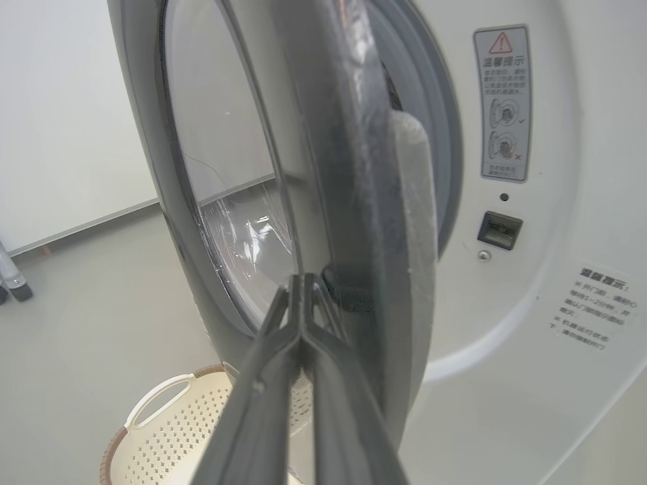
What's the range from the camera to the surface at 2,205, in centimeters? About 92 centimeters.
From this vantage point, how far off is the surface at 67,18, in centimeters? About 83 centimeters.
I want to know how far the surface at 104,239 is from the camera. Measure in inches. About 44 inches.
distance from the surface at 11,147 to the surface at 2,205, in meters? About 0.18 meters.
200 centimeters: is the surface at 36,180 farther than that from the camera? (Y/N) N.
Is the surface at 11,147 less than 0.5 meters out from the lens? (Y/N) N.
